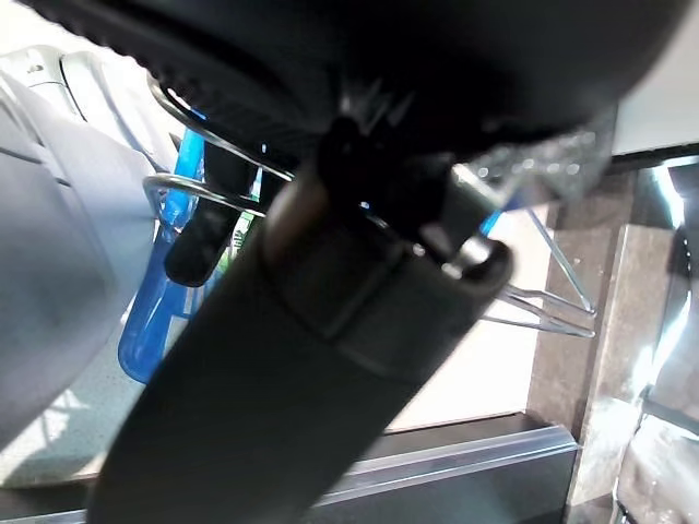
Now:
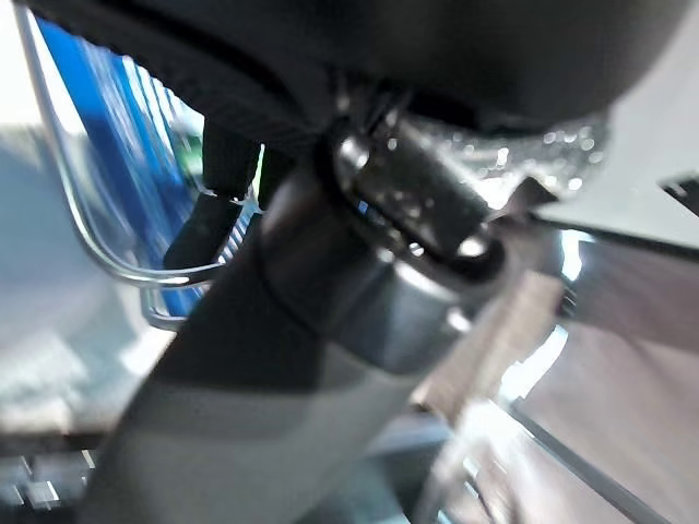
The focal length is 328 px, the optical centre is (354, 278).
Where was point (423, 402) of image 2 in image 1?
[531, 412]
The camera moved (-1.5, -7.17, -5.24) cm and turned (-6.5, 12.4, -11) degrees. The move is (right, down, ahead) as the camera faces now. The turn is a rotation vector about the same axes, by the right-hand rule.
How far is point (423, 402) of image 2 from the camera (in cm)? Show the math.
Same point in image 1: (531, 412)
Lens distortion: small
With the camera's turn undone = (531, 412) rotated by (6.5, -12.4, 11) degrees = (422, 383)
Shift in y = 383 - 402 = -19 px
Pixels from centre = 383 - 278 = 105 px
Depth = (focal length * move down - pixels from centre * move ahead) / shift = (328 * (-7.17) - 105 * (-5.24)) / (-19) = (-2351.76 - (-550.2)) / (-19) = -1801.56 / (-19) = 94.8 cm
